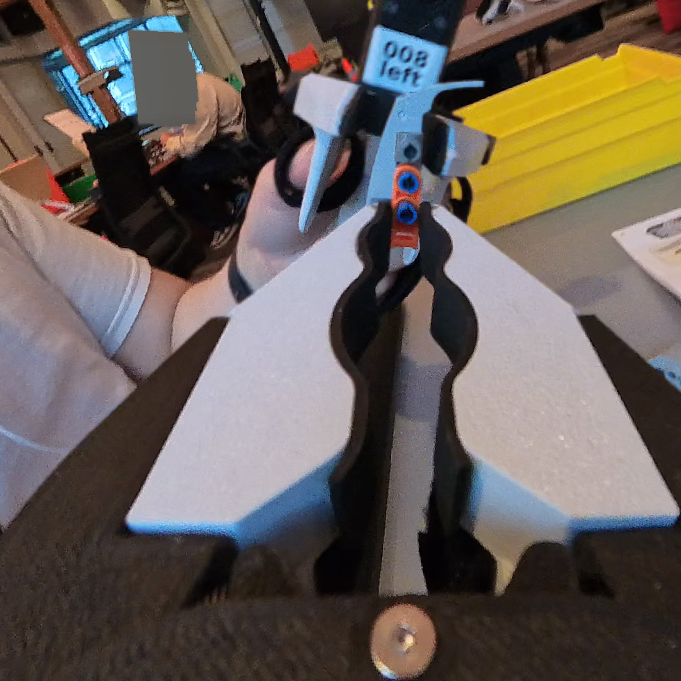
the spot at x=421, y=302 camera distance (feet) = 1.8
depth of the spot at x=276, y=123 (feet) = 12.8
camera depth of the spot at x=675, y=22 (feet) = 11.9
